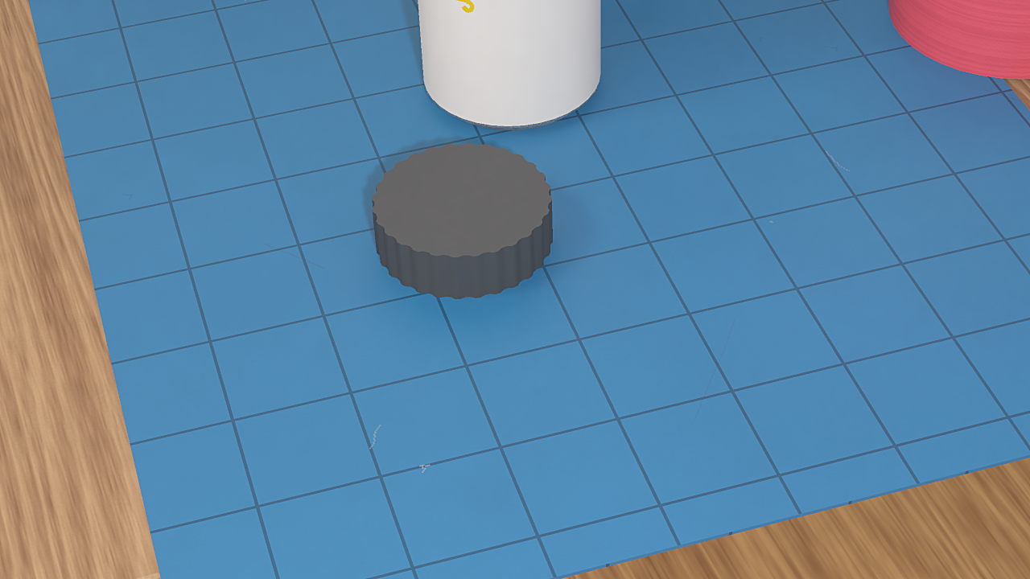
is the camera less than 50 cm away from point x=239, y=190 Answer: no
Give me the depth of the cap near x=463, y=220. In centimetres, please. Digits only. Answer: 67.1
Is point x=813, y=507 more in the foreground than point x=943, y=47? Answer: yes
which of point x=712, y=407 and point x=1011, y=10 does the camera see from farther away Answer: point x=1011, y=10
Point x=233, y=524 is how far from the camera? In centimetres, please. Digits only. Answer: 59.8
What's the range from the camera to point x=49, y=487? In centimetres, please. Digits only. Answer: 61.3
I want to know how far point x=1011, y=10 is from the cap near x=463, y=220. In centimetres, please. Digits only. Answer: 22.0
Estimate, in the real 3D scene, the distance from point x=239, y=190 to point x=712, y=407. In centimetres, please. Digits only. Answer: 19.5
